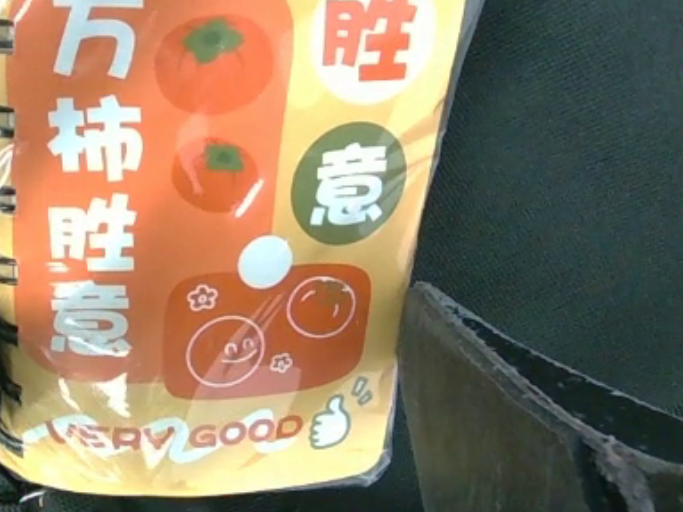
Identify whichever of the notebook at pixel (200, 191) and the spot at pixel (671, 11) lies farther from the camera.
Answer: spot at pixel (671, 11)
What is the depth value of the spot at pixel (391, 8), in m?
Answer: 0.120
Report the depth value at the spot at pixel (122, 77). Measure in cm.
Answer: 11.1
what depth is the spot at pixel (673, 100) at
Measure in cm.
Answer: 18.9
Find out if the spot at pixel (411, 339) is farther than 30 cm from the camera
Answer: no
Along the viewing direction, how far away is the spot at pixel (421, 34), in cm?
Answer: 12.4
